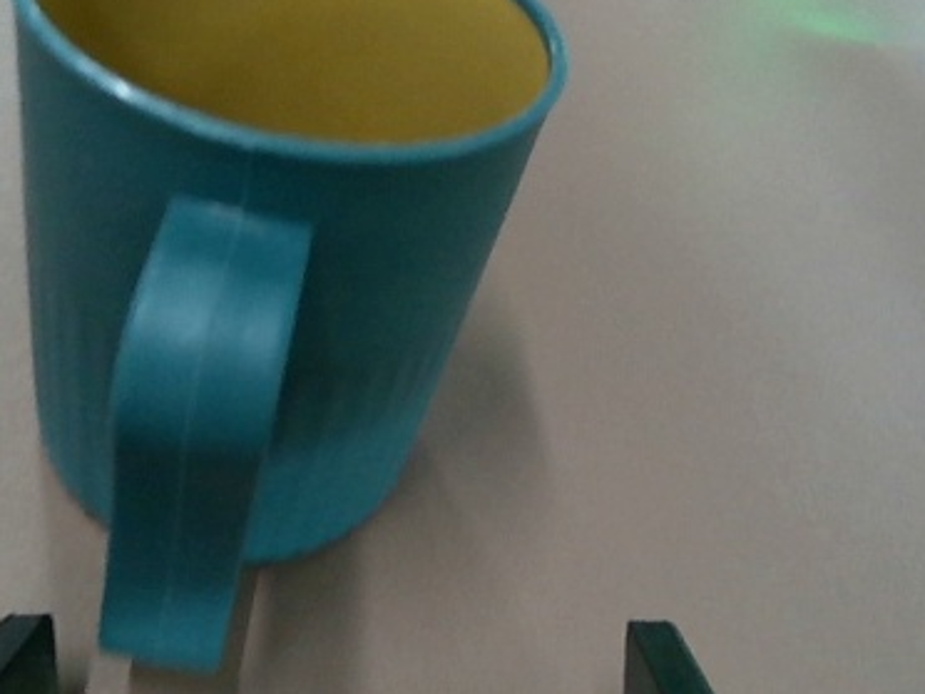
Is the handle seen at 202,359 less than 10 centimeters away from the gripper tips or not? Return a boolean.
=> True
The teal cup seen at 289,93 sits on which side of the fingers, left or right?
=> Hmm, left.
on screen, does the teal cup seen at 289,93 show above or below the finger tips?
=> The teal cup seen at 289,93 appears above the finger tips in the picture.
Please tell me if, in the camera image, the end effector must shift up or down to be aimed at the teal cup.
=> Up, in its own frame.
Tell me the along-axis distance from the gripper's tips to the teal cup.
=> About 3.3 centimeters.
